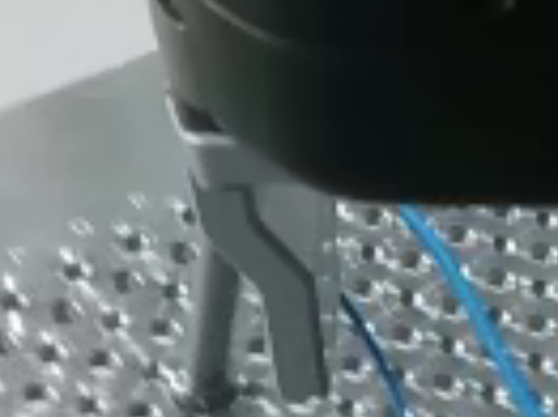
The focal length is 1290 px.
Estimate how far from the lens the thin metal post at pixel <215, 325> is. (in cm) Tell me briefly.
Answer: Somewhere near 34.3 cm.
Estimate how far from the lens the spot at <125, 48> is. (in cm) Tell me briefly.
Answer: Somewhere near 44.8 cm.
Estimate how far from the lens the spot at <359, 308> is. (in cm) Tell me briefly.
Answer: Somewhere near 39.6 cm.
